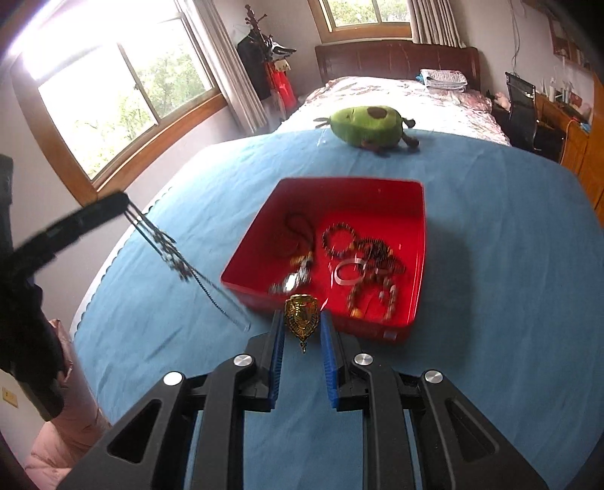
So how far away from us is pixel (449, 150) in this picture (cm)?
about 43.9 cm
Find the depth of pixel (338, 228). I need it in cm.
about 38.9 cm
Please tell me the depth of pixel (237, 96) as seen from the camera. I need it in cm.
about 159.1 cm
